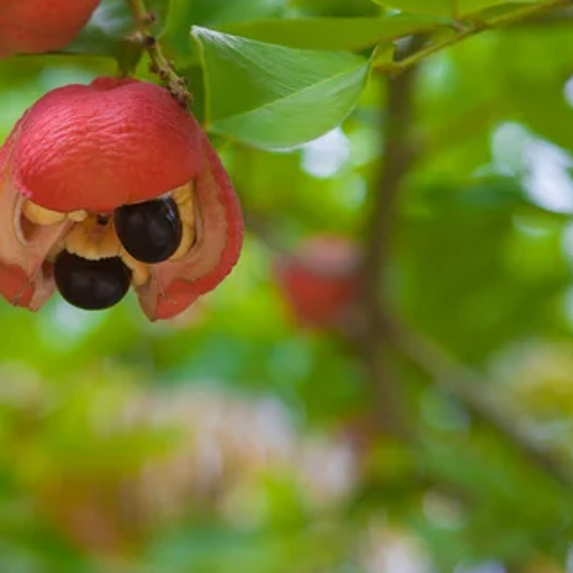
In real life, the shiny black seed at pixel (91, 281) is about 2.1 cm long.
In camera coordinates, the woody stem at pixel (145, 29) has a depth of 46.4 cm.
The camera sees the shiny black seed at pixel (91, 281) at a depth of 45.9 cm.
